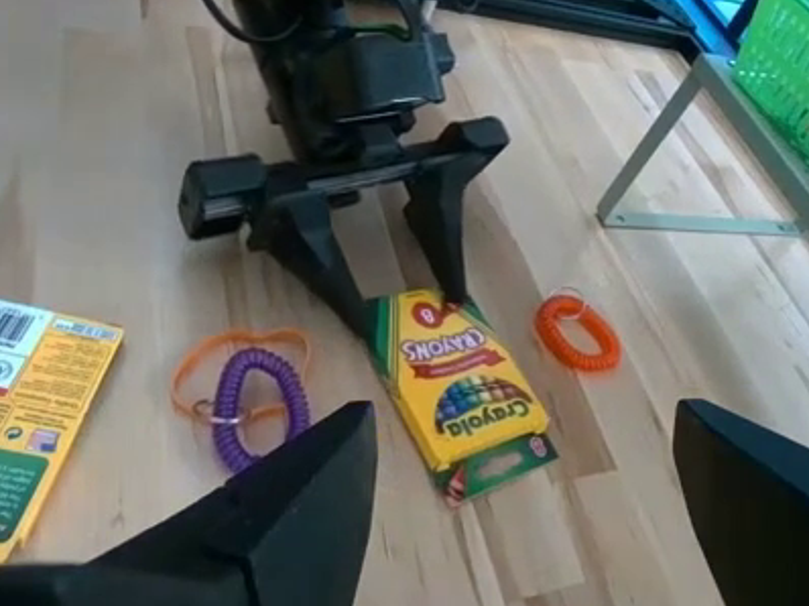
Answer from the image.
What's the orange coil near x=566, y=308's width?
Options: 0.03 meters | 0.01 meters | 0.02 meters | 0.06 meters
0.06 meters

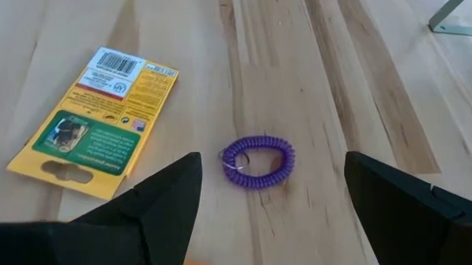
What's the box's width?
Options: 0.05 meters | 0.12 meters | 0.07 meters
0.07 meters

